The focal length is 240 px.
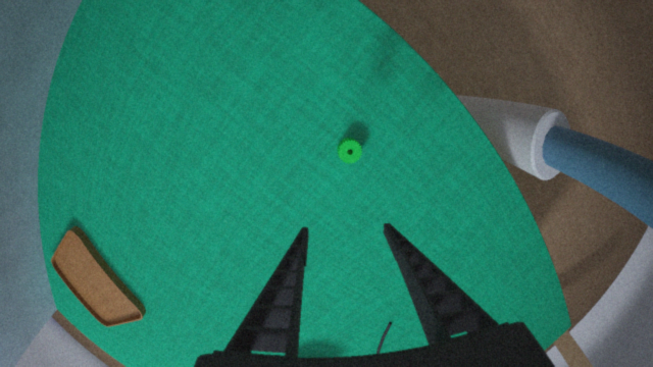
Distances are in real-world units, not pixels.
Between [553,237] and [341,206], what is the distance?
1757 millimetres

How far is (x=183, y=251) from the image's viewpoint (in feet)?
0.870

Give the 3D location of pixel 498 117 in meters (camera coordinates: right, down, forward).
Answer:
(0.233, -0.089, 0.267)

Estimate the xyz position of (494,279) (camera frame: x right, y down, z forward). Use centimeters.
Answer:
(26.2, 15.1, 30.0)

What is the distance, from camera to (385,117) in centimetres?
21.4

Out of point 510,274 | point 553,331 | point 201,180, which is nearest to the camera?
point 201,180

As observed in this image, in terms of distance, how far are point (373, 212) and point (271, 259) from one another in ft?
0.418

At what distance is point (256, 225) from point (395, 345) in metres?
0.316

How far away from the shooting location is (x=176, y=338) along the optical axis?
347 millimetres

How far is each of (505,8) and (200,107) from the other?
1.212 metres

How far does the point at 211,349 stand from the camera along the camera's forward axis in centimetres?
35.2

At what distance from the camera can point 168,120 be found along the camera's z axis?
208 mm

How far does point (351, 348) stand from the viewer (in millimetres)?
343

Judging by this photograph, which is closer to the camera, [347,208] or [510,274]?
[347,208]

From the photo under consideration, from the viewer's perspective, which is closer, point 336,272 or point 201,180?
point 201,180

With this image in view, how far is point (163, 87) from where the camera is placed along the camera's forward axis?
19.5 cm

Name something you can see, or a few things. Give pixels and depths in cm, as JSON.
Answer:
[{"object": "tray", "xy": [95, 281], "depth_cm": 29.7}, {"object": "gear", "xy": [351, 154], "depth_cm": 21.2}]

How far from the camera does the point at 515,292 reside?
12.56 inches
